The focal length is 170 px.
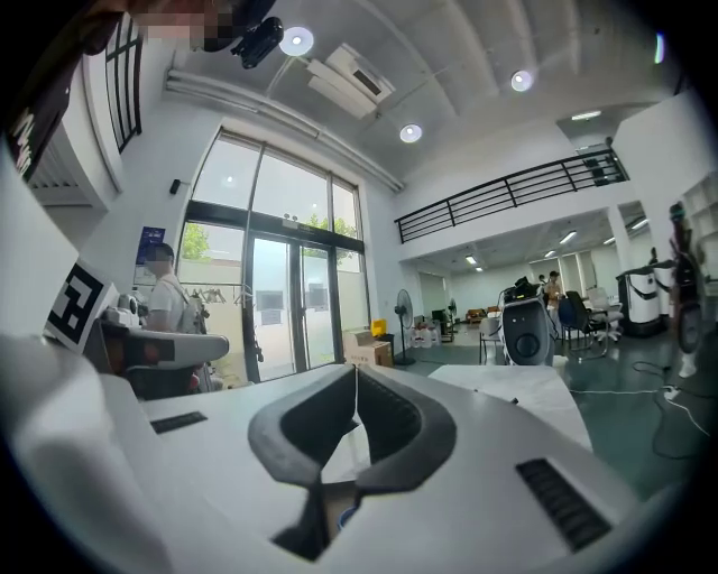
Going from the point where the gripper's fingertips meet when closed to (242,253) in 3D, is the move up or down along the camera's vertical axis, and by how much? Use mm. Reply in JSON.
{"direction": "up", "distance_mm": 490}

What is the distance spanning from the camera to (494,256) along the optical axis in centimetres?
466.1

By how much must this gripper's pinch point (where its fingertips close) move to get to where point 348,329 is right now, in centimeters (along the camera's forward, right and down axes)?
(322.9, -24.2, 85.4)

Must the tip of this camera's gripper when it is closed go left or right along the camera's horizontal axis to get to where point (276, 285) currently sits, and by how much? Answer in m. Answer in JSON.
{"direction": "left", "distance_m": 1.295}

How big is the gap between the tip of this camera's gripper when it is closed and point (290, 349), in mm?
2734

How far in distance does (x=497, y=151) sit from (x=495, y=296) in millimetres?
5245

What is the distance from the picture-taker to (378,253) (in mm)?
3999

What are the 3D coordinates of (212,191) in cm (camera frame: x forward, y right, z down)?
(187.9, -223.7, -140.6)

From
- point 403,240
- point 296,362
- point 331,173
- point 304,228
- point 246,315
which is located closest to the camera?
point 246,315

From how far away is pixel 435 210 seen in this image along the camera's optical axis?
157.35 inches

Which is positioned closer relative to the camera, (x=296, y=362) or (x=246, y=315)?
(x=246, y=315)

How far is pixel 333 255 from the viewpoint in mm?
3353

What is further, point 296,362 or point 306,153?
point 306,153

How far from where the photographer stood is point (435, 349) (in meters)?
3.701

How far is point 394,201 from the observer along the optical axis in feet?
16.310

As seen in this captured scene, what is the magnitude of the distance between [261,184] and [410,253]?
3747 mm

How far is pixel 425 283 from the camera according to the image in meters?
5.957

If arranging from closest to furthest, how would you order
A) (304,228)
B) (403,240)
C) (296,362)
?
(296,362) < (304,228) < (403,240)

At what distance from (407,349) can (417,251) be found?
8.200ft

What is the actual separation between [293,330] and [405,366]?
6.756 feet

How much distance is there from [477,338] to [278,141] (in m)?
7.070

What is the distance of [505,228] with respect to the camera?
2.776 m

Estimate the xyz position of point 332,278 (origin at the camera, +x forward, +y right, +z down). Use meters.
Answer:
(3.241, -0.542, -0.106)

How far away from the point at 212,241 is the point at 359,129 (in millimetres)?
4464

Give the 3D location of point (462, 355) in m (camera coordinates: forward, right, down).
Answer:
(2.968, 2.057, 1.453)

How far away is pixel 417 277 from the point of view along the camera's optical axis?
5218 millimetres

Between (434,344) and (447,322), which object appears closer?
(434,344)
